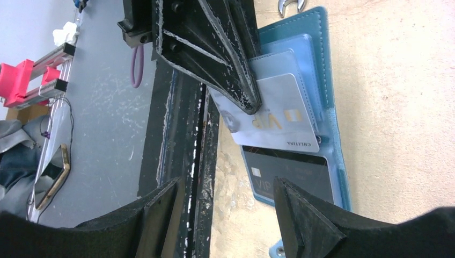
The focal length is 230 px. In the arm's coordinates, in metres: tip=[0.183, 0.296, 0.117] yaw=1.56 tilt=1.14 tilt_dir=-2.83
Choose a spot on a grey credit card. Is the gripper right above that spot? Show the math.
Grey credit card: at (270, 163)
Going straight down, the gripper lands at: (290, 194)
Gap right in the image: about 0.003 m
Gap up in the image: about 0.023 m
Image right, in the arm's axes = (cos(yaw), sin(yaw)) = (cos(1.56), sin(1.56)) = (0.011, 1.000)
Image up, in the arm's axes = (-sin(yaw), cos(yaw)) = (-1.000, 0.011)
Move = gap right * image right + gap up * image up = 0.003 * (0.011, 1.000) + 0.023 * (-1.000, 0.011) = (-0.023, 0.003) m
Goal = tip + move = (0.183, 0.296) + (-0.023, 0.003) = (0.160, 0.299) m
Length of the move = sqrt((-0.023)^2 + 0.003^2) = 0.023 m
Lined up (within 0.02 m)? 0.023 >= 0.02, so no
